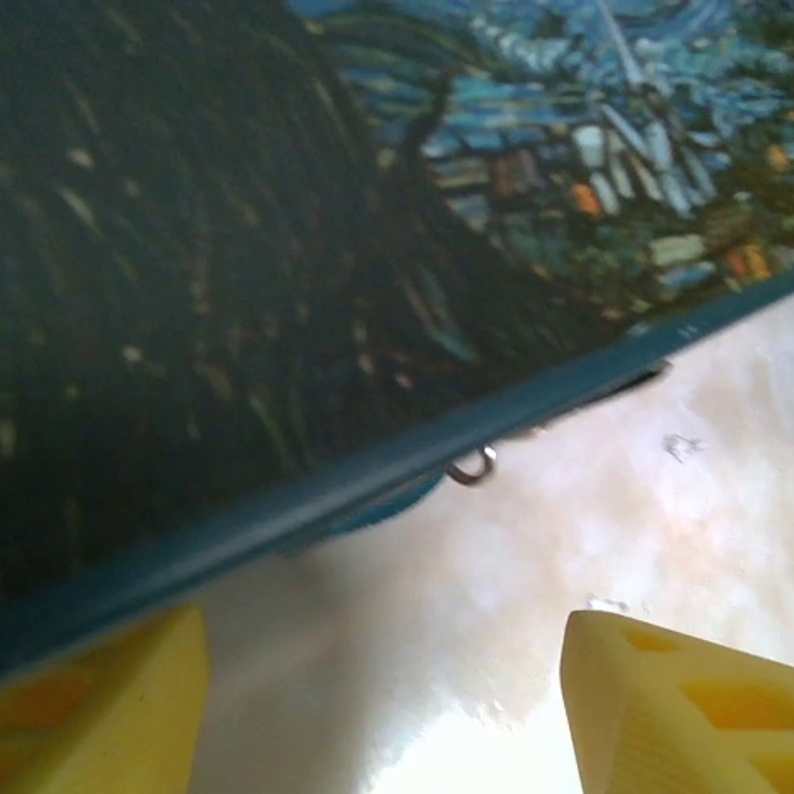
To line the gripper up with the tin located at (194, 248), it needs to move 1 cm left.
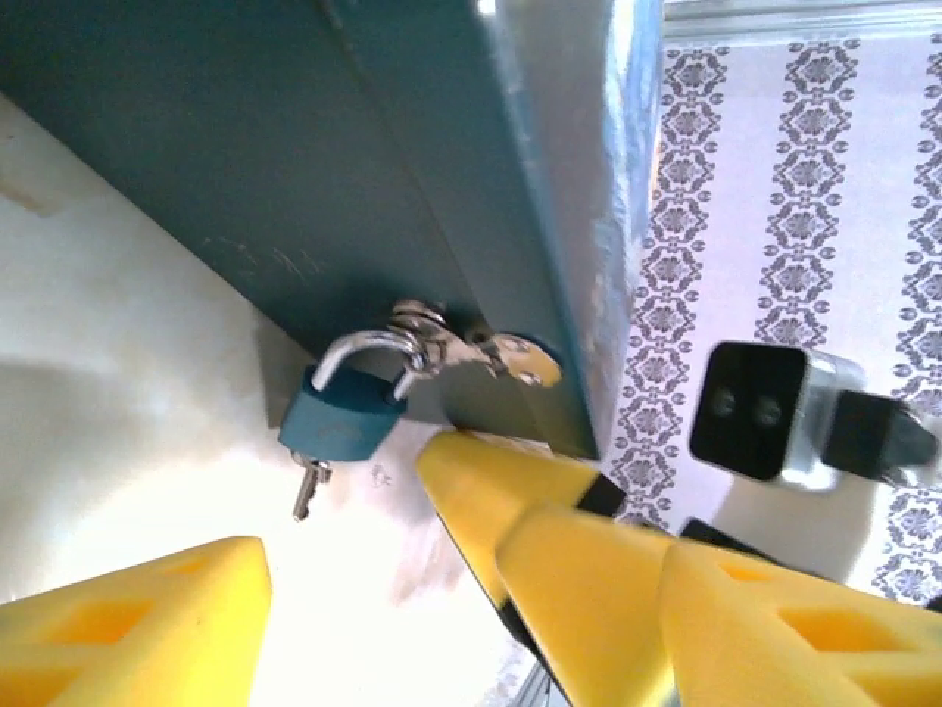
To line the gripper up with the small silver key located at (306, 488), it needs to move 4 cm left.
